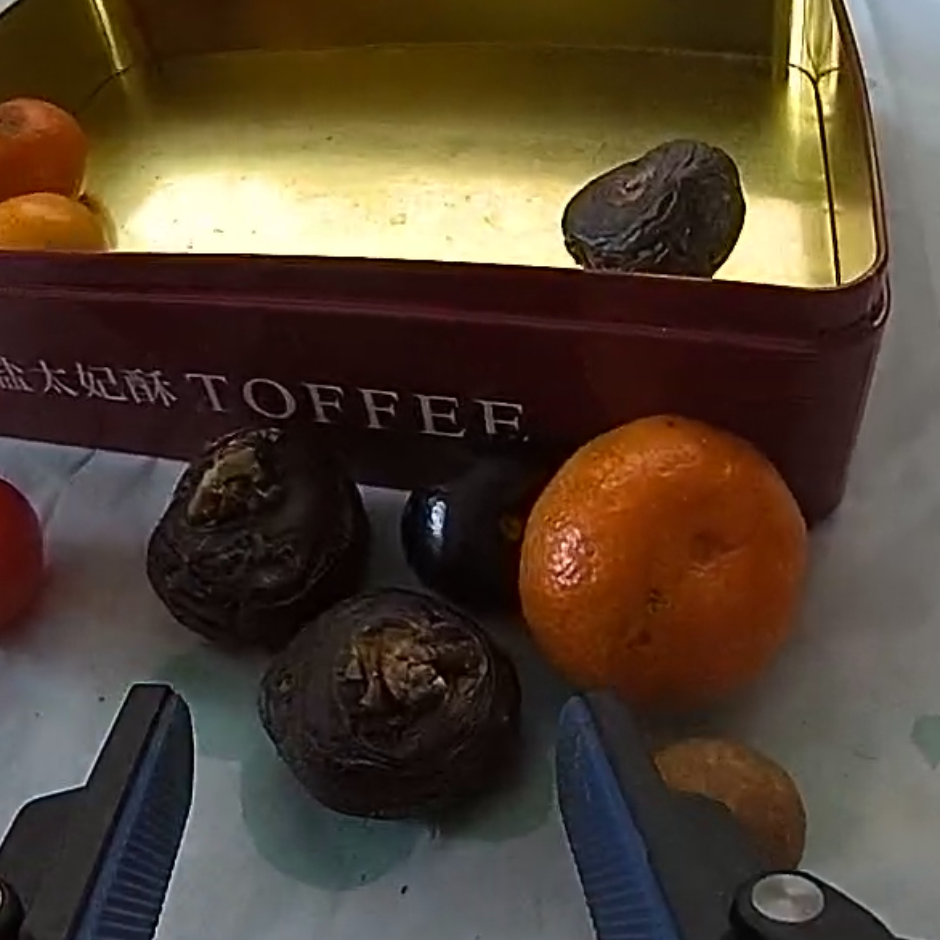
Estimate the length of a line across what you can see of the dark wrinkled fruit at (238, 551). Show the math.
Physical size ~ 3.6 cm
Edge pixels: (167, 607), (344, 469)
Size in pixels = sqrt((344 - 167)**2 + (607 - 469)**2) = 224 px
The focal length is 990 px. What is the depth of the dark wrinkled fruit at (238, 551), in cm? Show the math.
Distance from the camera = focal length * physical size / size in pixels = 990 * 3.6 / 224 = 15.9 cm
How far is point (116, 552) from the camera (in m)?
0.18
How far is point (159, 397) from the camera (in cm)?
17.9
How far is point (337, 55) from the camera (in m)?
0.31
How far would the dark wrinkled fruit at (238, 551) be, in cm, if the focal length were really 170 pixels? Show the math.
Distance from the camera = focal length * physical size / size in pixels = 170 * 3.6 / 224 = 2.7 cm
